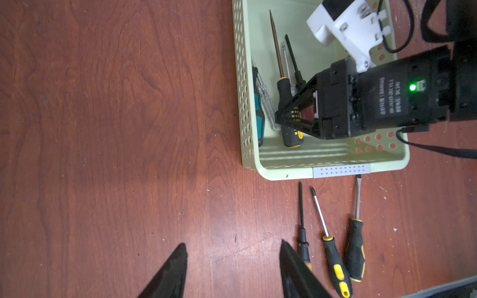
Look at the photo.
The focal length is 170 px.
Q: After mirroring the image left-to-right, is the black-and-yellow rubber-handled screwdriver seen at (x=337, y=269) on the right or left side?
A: left
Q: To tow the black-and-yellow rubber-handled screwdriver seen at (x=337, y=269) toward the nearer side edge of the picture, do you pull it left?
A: no
